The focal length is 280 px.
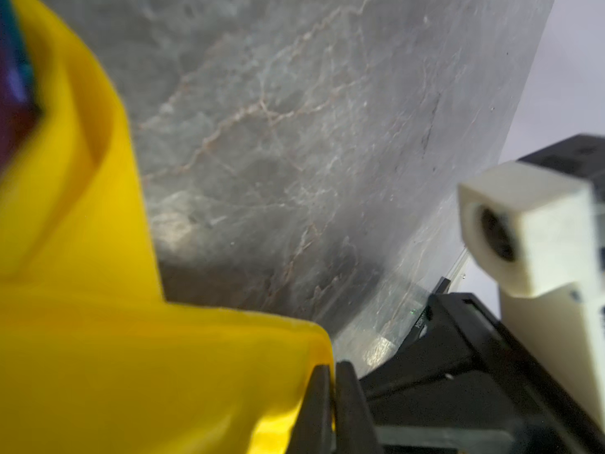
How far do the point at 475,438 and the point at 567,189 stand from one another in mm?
78

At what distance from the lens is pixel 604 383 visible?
78 mm

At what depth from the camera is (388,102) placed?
116 mm

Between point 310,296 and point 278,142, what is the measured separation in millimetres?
69

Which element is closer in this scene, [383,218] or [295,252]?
[295,252]

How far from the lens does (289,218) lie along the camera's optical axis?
95 mm

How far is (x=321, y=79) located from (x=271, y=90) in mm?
20

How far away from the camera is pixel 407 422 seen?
0.312ft

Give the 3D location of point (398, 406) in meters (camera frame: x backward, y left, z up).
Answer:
(-0.101, -0.036, -0.062)

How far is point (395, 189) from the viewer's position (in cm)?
15.4

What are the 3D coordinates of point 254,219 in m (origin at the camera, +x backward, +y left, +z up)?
(-0.084, 0.014, 0.002)

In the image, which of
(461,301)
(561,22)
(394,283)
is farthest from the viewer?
(561,22)

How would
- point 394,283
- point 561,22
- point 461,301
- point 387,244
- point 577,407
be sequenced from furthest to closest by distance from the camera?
1. point 561,22
2. point 394,283
3. point 387,244
4. point 461,301
5. point 577,407

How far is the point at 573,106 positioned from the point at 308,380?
0.540 meters

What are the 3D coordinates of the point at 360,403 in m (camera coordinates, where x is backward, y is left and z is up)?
(-0.073, -0.016, -0.043)

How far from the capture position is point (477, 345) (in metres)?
0.113

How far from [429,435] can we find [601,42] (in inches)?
20.65

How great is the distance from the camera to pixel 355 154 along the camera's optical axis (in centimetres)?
11.1

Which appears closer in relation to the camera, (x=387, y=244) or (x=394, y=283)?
(x=387, y=244)

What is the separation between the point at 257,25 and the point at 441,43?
113mm

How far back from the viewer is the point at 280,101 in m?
0.076

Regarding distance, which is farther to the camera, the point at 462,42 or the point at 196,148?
the point at 462,42

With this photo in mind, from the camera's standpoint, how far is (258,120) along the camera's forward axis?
2.87 inches
